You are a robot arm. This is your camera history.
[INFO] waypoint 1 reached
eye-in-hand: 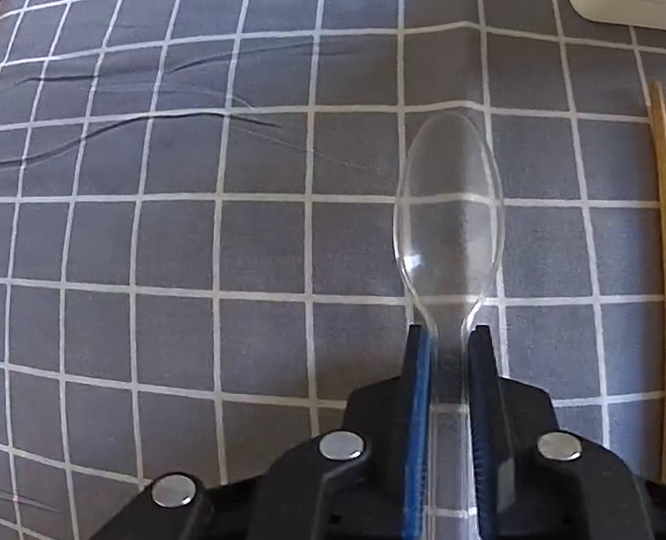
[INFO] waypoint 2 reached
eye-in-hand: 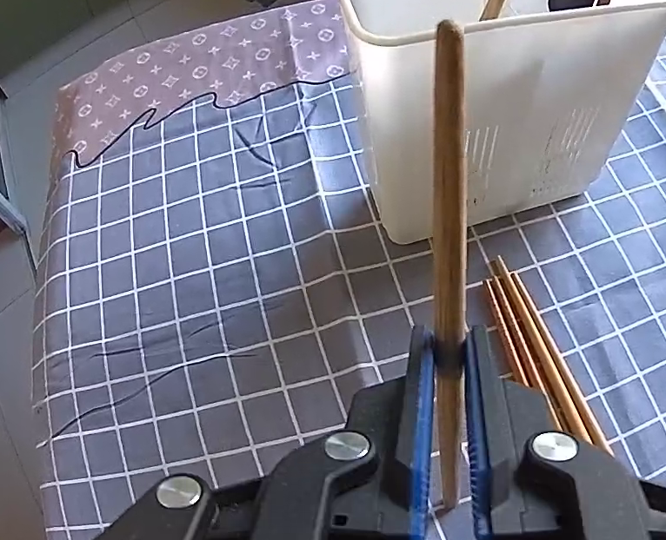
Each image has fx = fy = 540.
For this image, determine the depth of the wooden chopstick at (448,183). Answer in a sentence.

The camera's distance to the wooden chopstick at (448,183) comes out to 10.6cm.

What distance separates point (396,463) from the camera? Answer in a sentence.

The image puts point (396,463) at a depth of 8.2cm.

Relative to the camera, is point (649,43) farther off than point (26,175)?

No.

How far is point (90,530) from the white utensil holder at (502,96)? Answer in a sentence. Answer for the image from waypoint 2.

Measured point to point, point (90,530) and the white utensil holder at (502,96) are 31.0cm apart.

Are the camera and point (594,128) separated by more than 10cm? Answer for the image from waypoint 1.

Yes.

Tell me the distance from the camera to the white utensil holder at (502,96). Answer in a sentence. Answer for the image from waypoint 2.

From where the picture was taken, the white utensil holder at (502,96) is about 20.0cm away.

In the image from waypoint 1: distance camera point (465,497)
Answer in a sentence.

Relative to the camera, point (465,497) sits at a depth of 12.5cm.

